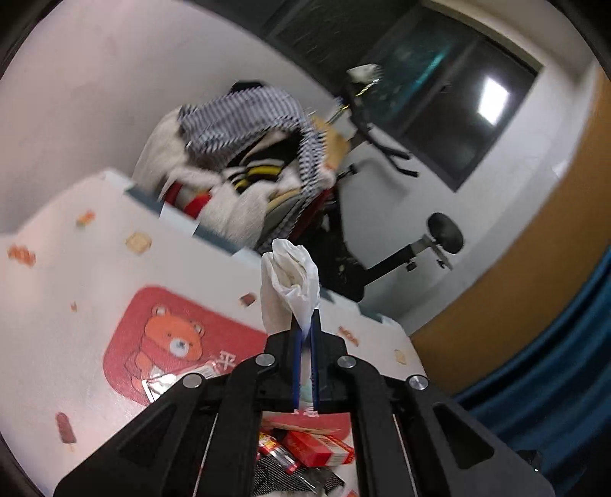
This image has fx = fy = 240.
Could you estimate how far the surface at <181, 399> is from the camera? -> The surface at <181, 399> sits about 0.06 m away.
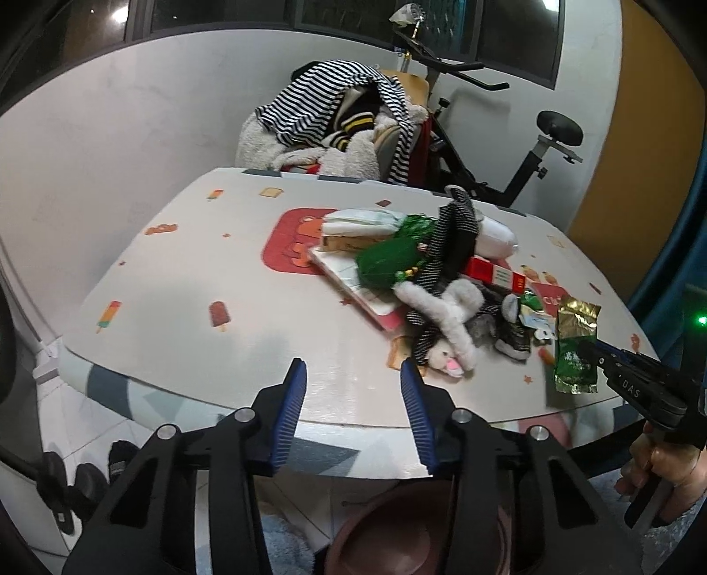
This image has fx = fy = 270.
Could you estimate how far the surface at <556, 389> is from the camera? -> The surface at <556, 389> sits about 0.23 m away.
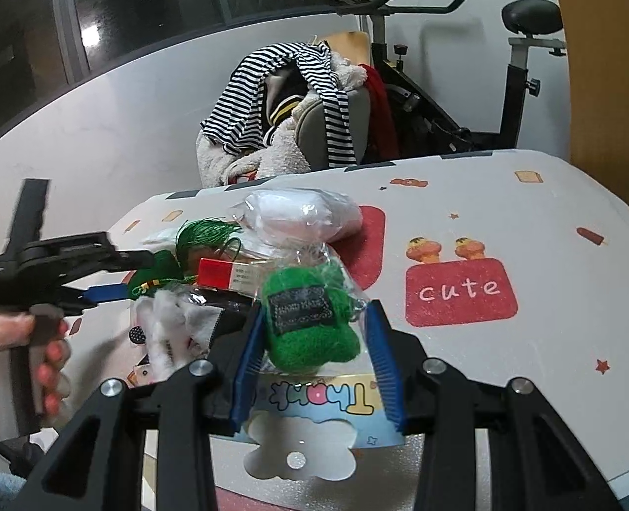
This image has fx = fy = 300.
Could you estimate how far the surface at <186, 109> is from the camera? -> The surface at <186, 109> sits about 1.03 m away.
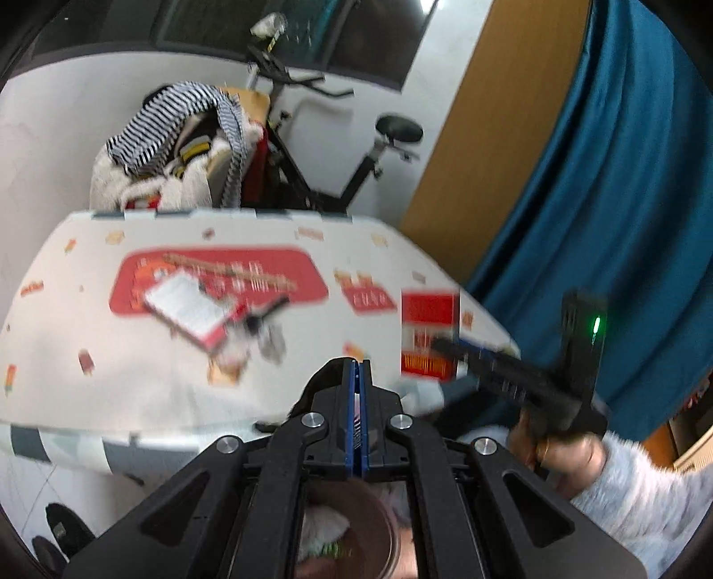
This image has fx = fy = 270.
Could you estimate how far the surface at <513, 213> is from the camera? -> The surface at <513, 213> sits about 0.69 m away.
